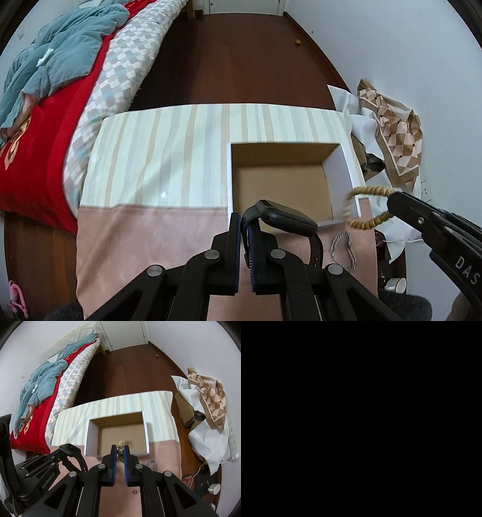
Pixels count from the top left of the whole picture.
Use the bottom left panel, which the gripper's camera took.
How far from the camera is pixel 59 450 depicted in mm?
144

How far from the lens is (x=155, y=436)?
0.285 meters

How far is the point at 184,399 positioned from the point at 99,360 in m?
1.759

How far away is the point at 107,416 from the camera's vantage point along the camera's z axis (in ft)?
0.980

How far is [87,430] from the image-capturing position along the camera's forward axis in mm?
284

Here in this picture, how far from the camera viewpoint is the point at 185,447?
1.918ft

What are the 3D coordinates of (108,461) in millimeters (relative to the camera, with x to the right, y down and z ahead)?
(-12, 43, 88)

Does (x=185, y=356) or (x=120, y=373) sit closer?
(x=185, y=356)

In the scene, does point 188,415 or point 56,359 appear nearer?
point 188,415

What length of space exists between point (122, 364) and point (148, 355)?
52.1 cm

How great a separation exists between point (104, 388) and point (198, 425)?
1084 millimetres

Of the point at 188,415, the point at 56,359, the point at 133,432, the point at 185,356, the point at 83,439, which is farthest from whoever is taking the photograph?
the point at 56,359

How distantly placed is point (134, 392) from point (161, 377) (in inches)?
16.52

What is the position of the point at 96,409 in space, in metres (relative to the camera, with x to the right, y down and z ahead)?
(-0.105, -0.042, 0.403)

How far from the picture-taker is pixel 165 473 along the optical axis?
0.199 feet

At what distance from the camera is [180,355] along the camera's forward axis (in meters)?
0.743

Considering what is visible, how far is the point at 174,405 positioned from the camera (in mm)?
780
